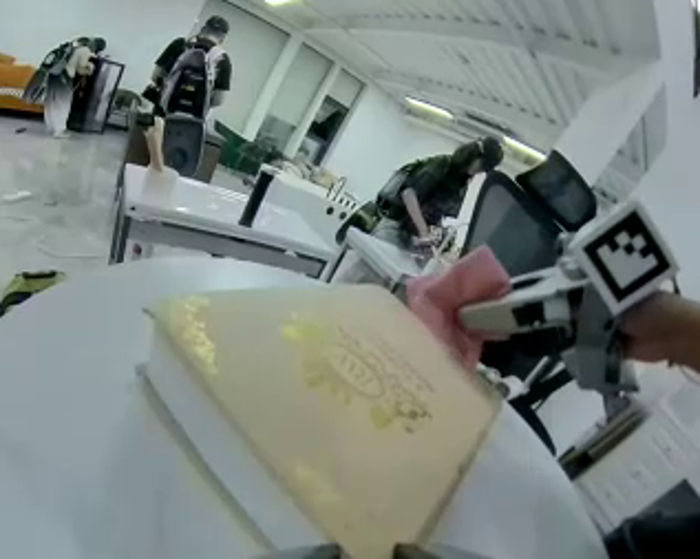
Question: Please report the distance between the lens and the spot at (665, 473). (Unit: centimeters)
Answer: 120.8 centimeters

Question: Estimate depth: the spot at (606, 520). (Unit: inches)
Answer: 52.6 inches

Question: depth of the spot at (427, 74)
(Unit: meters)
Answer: 5.028 meters

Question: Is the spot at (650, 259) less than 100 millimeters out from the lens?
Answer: nope

